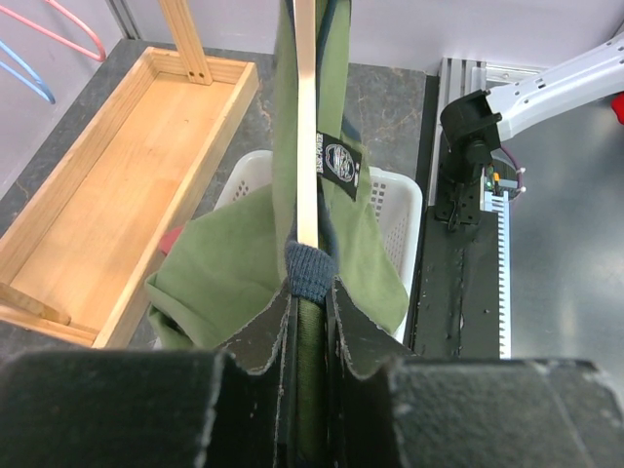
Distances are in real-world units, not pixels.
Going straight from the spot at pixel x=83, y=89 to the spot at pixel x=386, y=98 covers 63.6 cm.
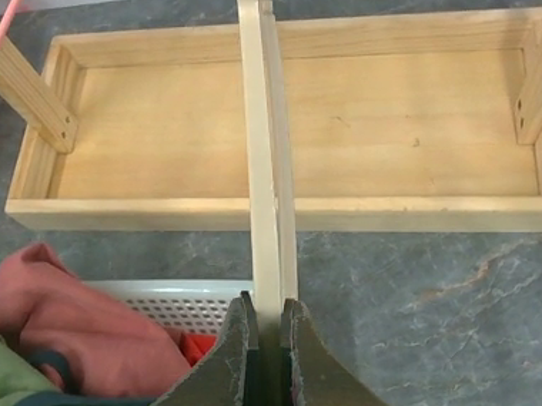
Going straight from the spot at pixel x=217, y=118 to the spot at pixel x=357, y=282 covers 25.4 cm.
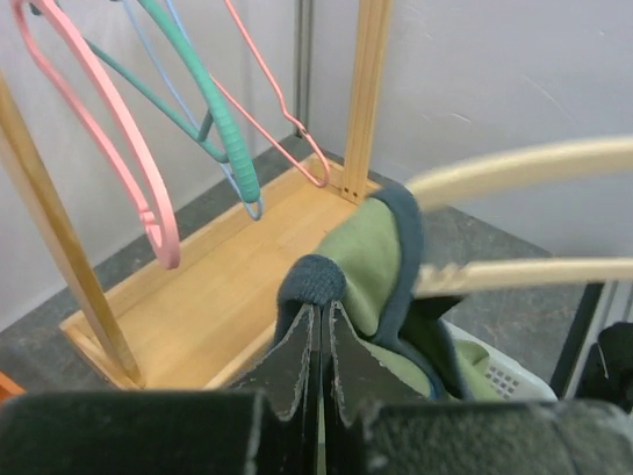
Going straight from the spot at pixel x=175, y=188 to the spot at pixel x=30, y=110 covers 30.3 cm.
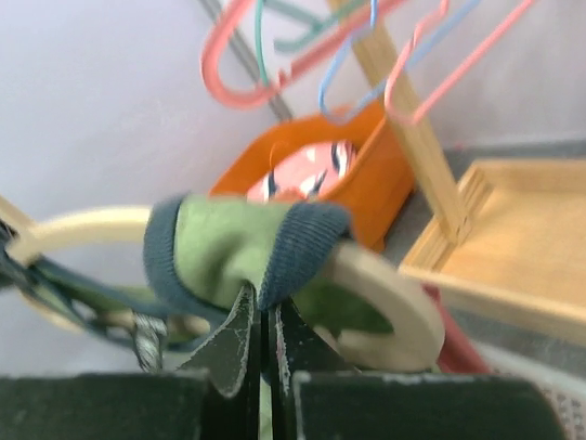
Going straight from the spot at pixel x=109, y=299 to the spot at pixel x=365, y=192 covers 45.9 cm.
